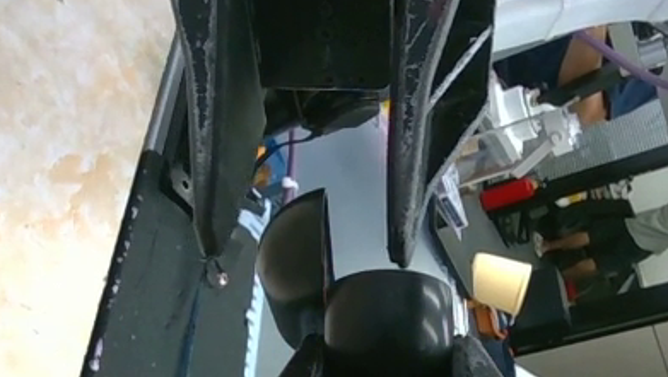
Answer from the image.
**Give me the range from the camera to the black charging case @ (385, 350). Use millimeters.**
124 mm

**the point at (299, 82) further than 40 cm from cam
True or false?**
false

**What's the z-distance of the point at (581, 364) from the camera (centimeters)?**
424.2 cm

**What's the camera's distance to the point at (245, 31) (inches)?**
8.1 in

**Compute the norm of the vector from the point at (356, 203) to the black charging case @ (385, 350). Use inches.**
24.9 in

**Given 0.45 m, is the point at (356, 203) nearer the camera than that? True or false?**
false

